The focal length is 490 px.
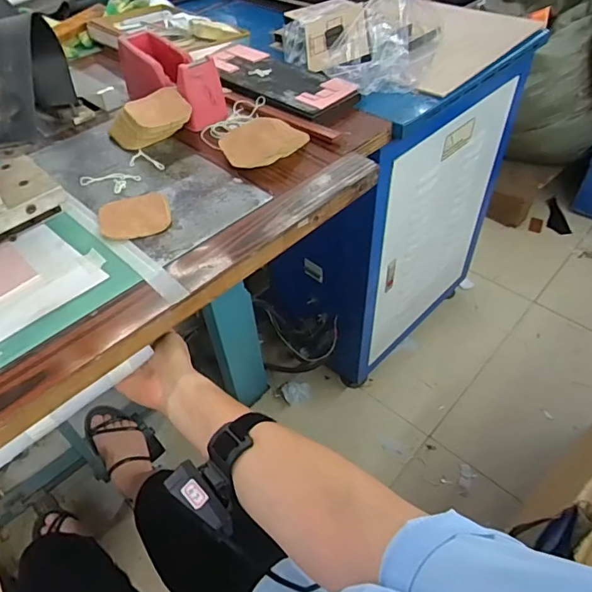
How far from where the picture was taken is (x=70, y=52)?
0.96m

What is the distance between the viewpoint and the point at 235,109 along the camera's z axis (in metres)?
0.77

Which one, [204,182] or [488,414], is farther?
[488,414]

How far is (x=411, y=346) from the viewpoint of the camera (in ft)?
4.74

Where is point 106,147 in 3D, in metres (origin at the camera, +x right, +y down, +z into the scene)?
(-0.284, -0.222, 0.727)

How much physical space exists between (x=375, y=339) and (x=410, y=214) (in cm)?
35.8

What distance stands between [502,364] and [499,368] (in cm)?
1.7

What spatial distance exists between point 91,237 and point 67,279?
0.226ft

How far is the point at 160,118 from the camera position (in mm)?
683

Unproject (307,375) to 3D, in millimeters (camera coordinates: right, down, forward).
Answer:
(32, 219, 1336)

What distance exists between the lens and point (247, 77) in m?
0.81

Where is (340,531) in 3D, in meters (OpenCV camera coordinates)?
(0.032, 0.171, 0.353)

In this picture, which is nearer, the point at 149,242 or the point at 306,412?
the point at 149,242

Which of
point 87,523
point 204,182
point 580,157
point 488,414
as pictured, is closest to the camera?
point 204,182

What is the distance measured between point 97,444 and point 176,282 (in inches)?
28.03

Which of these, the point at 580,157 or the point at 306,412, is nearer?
the point at 306,412

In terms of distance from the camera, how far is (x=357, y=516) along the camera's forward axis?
35.0cm

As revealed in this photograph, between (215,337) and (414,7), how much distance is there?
71.5 cm

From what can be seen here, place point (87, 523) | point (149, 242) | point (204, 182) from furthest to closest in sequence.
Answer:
point (87, 523)
point (204, 182)
point (149, 242)

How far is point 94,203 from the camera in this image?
24.42 inches

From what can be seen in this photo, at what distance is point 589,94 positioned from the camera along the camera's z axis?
154.0cm

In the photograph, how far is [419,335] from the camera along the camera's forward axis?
1.47 metres

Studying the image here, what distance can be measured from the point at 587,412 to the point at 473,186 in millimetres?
688
